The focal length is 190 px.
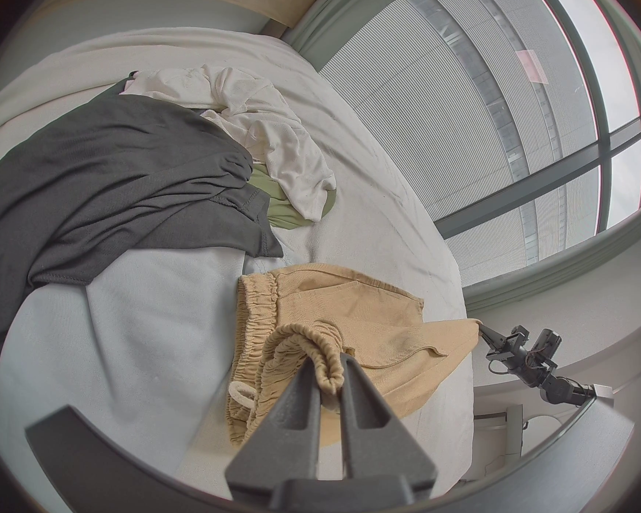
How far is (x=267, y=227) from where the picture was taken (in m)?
0.218

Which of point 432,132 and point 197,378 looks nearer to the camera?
point 197,378

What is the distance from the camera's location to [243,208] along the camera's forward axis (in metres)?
0.188

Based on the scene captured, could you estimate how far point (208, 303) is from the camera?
0.463 ft

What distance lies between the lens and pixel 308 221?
28.8 centimetres

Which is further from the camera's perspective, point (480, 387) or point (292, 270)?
point (480, 387)

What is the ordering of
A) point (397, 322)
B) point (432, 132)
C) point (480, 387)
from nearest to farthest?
1. point (397, 322)
2. point (432, 132)
3. point (480, 387)

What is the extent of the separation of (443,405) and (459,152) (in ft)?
4.250

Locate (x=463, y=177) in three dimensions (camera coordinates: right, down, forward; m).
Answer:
(0.953, -0.528, 1.014)

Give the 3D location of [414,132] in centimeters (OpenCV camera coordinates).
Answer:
(54.4, -72.6, 91.6)

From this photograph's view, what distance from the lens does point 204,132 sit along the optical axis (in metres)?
0.168

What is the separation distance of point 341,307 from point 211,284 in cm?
16.0

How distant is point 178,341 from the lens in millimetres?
115

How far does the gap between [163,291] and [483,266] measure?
1985mm

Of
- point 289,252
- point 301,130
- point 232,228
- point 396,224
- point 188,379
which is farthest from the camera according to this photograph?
point 396,224

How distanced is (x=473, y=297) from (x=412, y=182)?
1.244m

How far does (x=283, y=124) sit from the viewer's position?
0.795ft

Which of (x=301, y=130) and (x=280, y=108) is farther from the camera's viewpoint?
(x=301, y=130)

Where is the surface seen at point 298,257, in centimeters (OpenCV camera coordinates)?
(-2.8, 0.1, 24.4)

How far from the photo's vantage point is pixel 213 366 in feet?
0.439

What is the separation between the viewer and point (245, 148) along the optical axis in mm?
213

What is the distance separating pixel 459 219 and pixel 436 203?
217mm

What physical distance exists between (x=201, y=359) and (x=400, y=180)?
1055 mm
